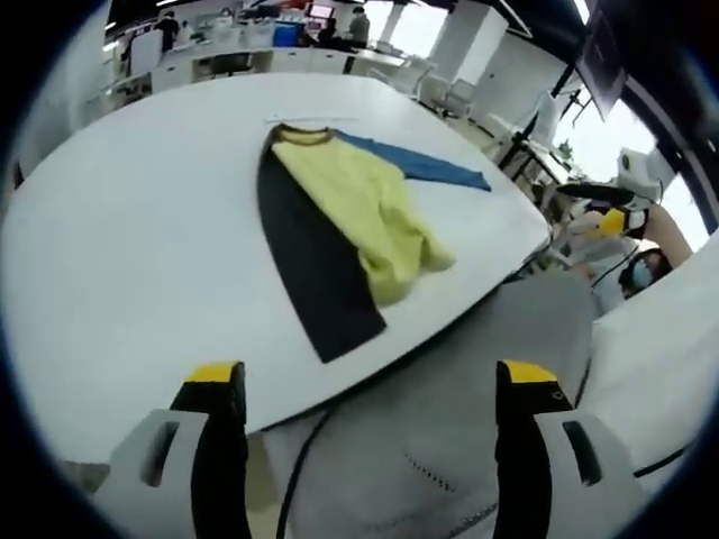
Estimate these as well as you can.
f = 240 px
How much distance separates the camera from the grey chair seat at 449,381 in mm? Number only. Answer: 265
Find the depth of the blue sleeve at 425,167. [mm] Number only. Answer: 518
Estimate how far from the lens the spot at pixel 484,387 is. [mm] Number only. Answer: 266
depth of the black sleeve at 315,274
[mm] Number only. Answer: 285
